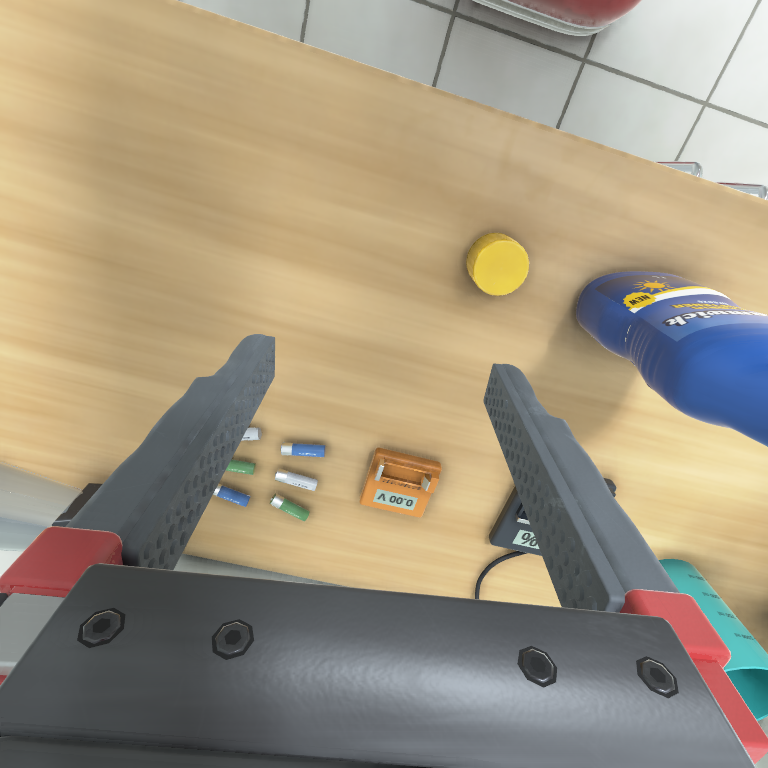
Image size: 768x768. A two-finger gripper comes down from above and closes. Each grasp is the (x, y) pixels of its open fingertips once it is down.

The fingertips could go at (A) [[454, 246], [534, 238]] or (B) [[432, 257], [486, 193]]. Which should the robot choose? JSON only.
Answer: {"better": "A", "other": "misses"}

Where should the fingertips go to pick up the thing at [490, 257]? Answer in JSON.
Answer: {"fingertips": [[466, 288], [523, 230]]}

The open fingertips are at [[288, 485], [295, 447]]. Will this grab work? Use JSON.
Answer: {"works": false, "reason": "blocked"}

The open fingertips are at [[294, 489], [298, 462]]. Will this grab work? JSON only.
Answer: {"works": true}

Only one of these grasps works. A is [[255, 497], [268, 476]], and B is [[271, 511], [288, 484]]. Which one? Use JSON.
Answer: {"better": "B", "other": "misses"}

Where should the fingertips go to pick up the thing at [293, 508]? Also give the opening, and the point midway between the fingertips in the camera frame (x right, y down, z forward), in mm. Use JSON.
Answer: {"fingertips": [[282, 515], [299, 492]], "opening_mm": 45, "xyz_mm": [-116, 149, 549]}

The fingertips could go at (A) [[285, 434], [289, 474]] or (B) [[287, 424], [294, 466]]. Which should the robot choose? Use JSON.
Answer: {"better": "B", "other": "blocked"}

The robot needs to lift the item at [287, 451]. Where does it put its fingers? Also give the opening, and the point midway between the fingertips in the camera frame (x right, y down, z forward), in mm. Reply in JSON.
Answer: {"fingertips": [[303, 434], [304, 458]], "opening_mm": 34, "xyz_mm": [-92, 72, 510]}

